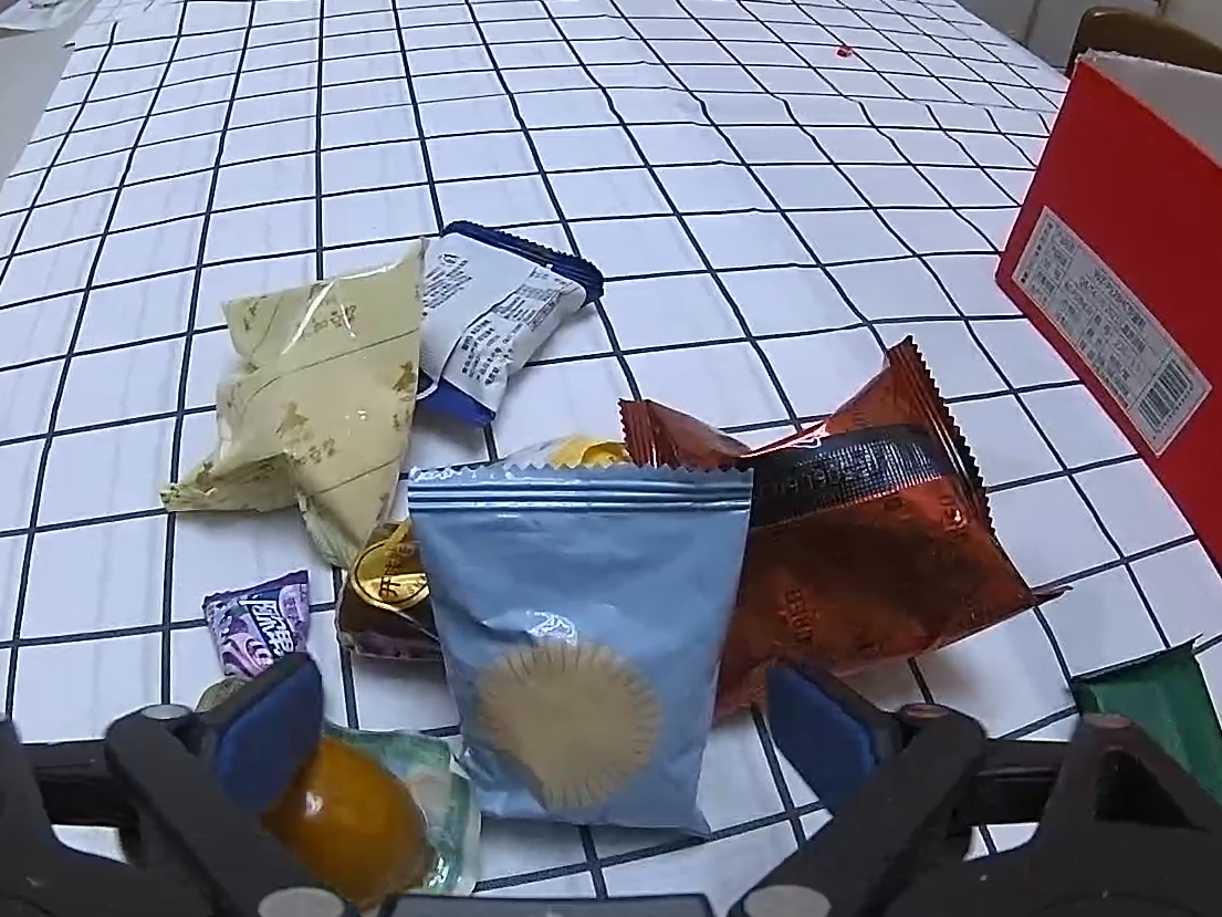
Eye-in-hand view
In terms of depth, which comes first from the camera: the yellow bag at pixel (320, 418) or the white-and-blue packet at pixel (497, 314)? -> yellow bag
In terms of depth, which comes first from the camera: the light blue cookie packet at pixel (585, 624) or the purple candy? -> light blue cookie packet
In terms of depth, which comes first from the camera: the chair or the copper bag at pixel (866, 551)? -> copper bag
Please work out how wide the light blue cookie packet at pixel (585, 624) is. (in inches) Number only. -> 2.1
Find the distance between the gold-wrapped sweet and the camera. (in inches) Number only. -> 7.0
